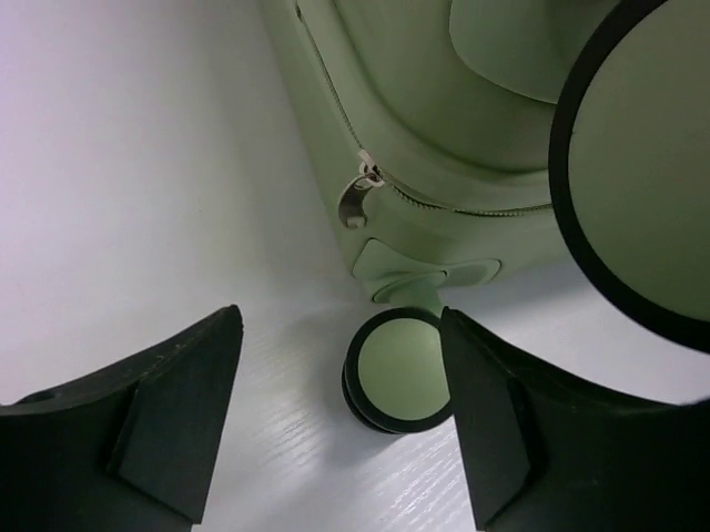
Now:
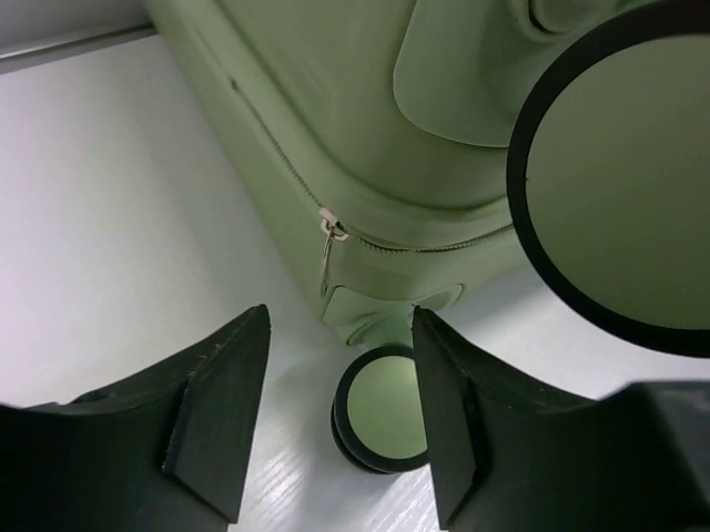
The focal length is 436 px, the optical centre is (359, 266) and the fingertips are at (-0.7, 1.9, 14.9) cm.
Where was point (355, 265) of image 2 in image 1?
[389, 217]
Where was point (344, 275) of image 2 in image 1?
[378, 226]
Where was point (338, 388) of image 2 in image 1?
[351, 345]
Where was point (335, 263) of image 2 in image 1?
[369, 211]
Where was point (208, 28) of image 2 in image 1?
out of view
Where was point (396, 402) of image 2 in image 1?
[412, 367]
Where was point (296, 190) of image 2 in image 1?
[342, 127]
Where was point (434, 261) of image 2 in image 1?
[471, 226]
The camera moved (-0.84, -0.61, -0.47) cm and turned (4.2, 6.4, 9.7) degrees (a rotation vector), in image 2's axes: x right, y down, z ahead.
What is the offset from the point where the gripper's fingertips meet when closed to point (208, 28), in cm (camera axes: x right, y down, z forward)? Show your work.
Match in image 1: out of view, so can't triangulate
Depth ≈ 18.6 cm
Right of the camera ≈ -6.5 cm
Down from the camera ≈ -10.3 cm
From the fingertips = (right, down, depth) - fingertips = (-6.5, -10.3, 18.6) - (-0.7, 1.9, 14.9) = (-5.8, -12.2, 3.7) cm
Between the fingers? no
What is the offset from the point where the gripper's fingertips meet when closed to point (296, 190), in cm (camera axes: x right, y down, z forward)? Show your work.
Match in image 1: (342, 127)
Lens distortion: small
Corrected for the turn = (342, 127) rotated by (-4.2, -6.4, -9.7) degrees = (273, 169)
Disparity in x = 273 - 296 = -23 px
Pixels from centre = 273 - 359 = -86 px
Depth = (focal length * move right - pixels from centre * move ahead) / disparity = (436 * (-0.84) - (-86) * (-0.47)) / (-23) = (-366.24 - 40.42) / (-23) = -406.66 / (-23) = 17.7 cm
Right of the camera = (x - centre x) * depth / focal length = (296 - 359) * 17.7 / 436 = -2.6 cm
Down from the camera = (y - centre y) * depth / focal length = (190 - 266) * 17.7 / 436 = -3.1 cm
From the fingertips = (right, down, depth) - fingertips = (-2.6, -3.1, 17.7) - (-0.7, 1.9, 14.9) = (-1.9, -5.0, 2.8) cm
Between the fingers? no
